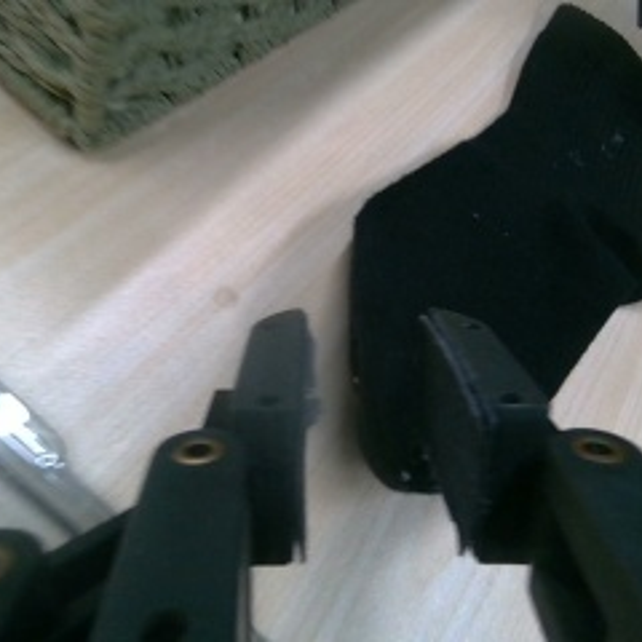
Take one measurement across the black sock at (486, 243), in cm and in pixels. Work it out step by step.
Actual size ≈ 7.7 cm
Opposite edges: (416, 174), (587, 343)
Apparent size = √((587 - 416)² + (343 - 174)²) = 240 px
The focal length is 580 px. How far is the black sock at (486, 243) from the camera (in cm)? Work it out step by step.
Distance = focal length · actual size / apparent size = 580 · 7.7 / 240 = 18.6 cm
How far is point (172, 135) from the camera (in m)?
0.16
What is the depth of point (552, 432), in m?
0.07
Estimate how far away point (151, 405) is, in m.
0.13
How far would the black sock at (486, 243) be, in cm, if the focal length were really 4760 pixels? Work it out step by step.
Distance = focal length · actual size / apparent size = 4760 · 7.7 / 240 = 152.7 cm
